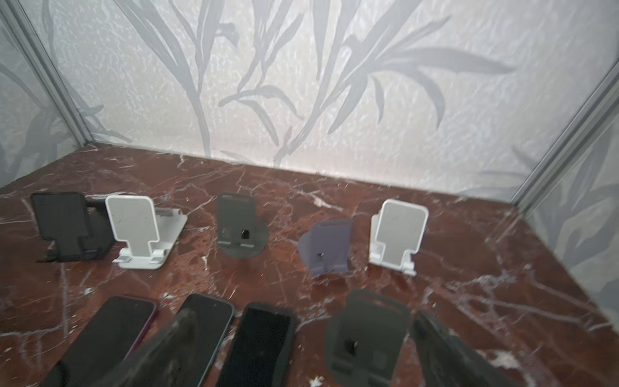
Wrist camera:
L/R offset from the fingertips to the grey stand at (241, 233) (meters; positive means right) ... -0.089
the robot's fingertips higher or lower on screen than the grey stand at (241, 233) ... lower
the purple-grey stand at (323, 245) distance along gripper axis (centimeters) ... 19.4
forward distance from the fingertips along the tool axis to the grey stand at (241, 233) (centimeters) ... 21.8
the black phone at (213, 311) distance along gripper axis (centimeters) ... 13.2
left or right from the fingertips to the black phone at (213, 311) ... left
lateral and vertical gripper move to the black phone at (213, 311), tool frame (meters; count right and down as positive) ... -0.112, 0.169
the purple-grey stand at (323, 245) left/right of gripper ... right
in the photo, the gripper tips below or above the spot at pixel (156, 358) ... above
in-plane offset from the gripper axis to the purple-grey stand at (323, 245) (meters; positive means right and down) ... 0.036, 0.119
